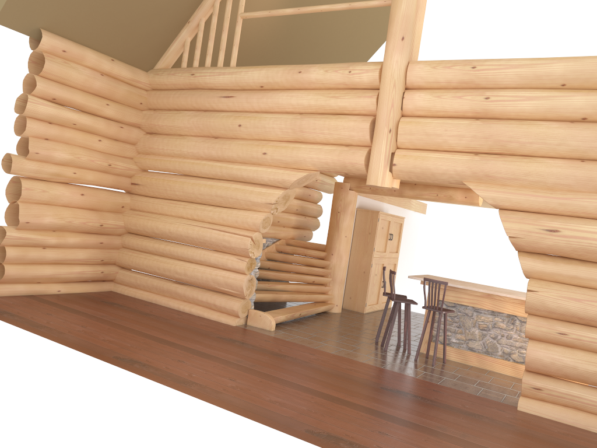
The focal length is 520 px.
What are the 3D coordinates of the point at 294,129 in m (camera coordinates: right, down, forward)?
(-0.06, -1.55, 8.45)

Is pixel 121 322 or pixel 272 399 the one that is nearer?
pixel 272 399

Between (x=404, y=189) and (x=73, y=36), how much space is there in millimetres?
6871

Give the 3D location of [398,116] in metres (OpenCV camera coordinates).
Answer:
(1.47, -1.57, 7.60)

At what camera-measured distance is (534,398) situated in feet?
21.2

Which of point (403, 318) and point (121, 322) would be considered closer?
point (121, 322)

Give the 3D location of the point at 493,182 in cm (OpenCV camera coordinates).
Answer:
(260, -56, 689)

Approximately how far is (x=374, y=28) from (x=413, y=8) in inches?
250

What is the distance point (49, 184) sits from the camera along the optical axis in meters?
8.93

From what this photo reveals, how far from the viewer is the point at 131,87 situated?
392 inches

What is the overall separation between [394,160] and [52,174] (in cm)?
578

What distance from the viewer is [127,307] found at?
894cm

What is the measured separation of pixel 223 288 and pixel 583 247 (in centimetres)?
551

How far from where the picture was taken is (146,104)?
1027cm

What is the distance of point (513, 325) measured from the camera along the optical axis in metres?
8.19

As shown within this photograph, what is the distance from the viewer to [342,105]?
8.09 meters

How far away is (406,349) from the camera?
8.86 metres

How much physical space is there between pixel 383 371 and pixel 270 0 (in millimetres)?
7768

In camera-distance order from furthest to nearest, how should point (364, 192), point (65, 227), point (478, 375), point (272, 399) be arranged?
point (364, 192), point (65, 227), point (478, 375), point (272, 399)

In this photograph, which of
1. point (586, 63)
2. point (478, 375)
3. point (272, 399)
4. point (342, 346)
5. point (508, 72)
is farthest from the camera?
point (342, 346)

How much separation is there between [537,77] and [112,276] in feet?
26.8

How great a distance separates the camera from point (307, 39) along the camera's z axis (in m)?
12.4

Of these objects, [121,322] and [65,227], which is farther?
[65,227]
